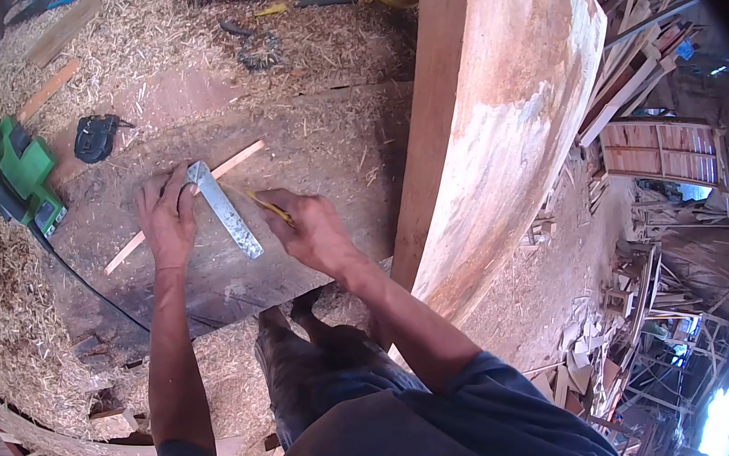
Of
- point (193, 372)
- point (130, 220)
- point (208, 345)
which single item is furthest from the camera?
point (208, 345)

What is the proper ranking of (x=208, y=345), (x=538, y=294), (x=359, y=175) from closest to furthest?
1. (x=359, y=175)
2. (x=208, y=345)
3. (x=538, y=294)

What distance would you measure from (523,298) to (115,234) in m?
2.437

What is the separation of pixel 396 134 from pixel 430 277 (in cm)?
29.5

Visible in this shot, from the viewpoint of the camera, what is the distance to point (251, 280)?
46.5 cm

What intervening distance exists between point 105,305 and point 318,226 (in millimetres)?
442

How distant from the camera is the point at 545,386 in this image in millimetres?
2162

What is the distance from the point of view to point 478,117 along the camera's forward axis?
31.7cm

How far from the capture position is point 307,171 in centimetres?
48.4

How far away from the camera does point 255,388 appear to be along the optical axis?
46.13 inches

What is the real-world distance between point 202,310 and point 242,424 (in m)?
1.187

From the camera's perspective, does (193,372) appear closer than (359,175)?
Yes

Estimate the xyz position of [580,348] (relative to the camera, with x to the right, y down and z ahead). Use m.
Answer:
(2.726, 1.399, 2.464)

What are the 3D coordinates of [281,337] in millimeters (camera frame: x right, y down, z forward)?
(-251, 331, 778)

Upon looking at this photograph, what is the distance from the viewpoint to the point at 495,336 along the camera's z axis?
1890mm

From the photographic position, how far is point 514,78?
29.8 cm

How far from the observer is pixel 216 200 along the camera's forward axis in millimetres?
407

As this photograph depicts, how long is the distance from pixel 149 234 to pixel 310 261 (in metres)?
0.250

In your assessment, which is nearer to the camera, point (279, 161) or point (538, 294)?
point (279, 161)

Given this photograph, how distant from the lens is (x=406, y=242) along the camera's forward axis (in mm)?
510

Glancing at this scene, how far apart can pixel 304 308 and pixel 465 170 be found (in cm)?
106.3

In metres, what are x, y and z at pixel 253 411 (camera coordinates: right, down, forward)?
(-0.579, 0.965, 1.171)
